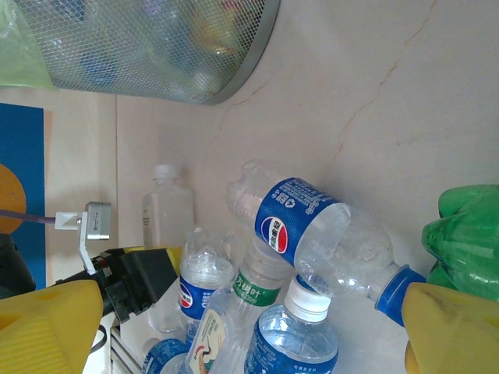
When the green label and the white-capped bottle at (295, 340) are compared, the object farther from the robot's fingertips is the green label.
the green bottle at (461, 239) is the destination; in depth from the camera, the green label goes closer
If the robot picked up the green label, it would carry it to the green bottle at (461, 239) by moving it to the right in the frame.
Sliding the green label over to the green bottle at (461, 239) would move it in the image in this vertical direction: up.
